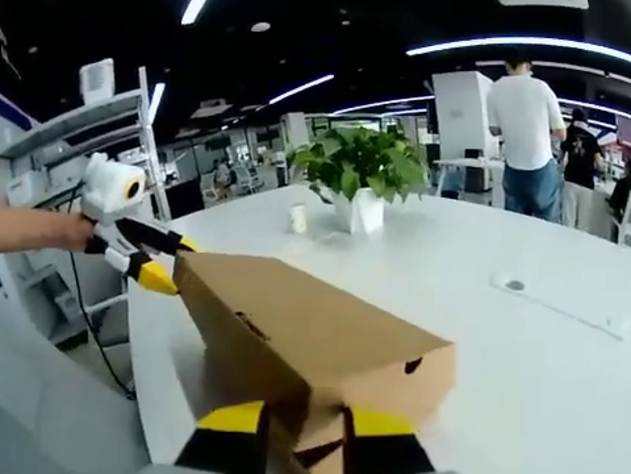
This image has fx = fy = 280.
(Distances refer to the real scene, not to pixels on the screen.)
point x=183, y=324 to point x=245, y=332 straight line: 37.0 cm.
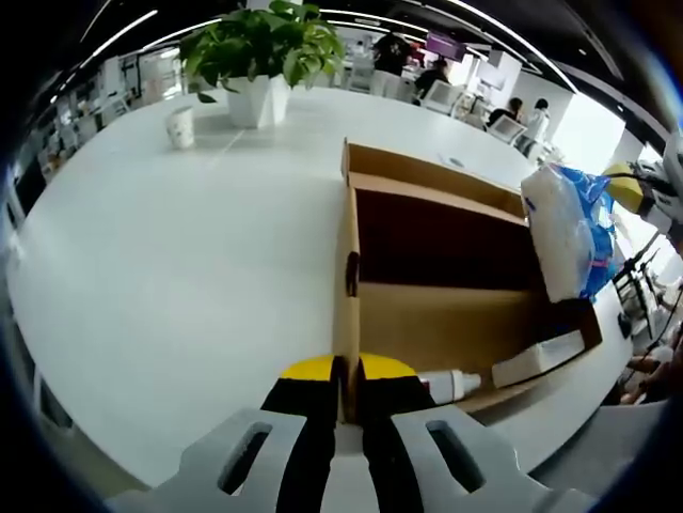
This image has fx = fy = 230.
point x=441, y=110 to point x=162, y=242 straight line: 290.7 cm.
